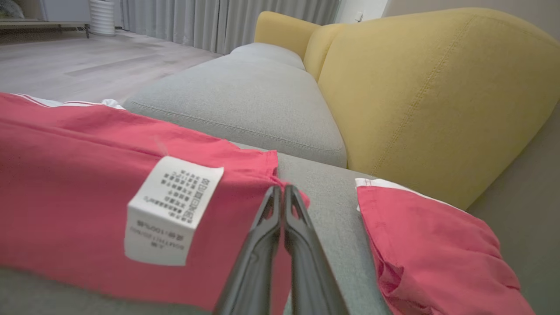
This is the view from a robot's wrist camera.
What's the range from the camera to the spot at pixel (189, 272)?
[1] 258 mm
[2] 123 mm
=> 2
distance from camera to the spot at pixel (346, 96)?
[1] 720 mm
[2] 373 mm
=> 1
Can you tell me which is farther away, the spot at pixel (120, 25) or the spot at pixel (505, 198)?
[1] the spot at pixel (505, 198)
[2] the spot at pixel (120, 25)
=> 2
